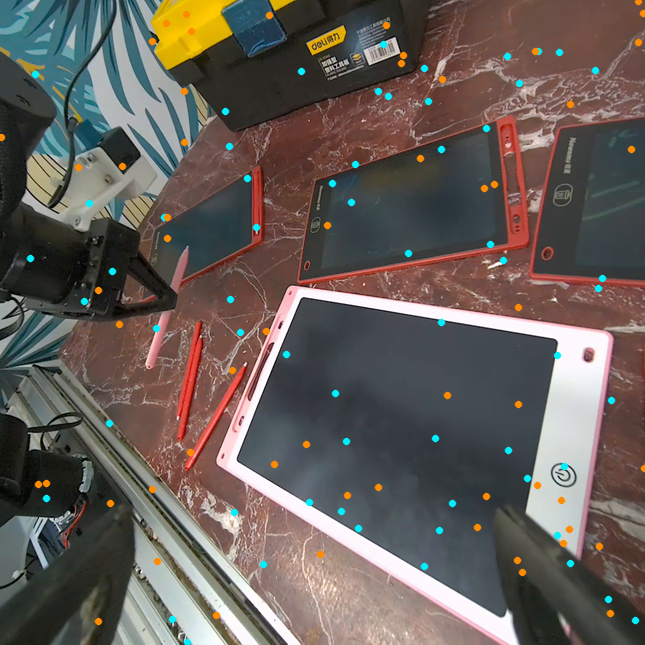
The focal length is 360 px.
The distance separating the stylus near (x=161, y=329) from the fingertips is 387mm.
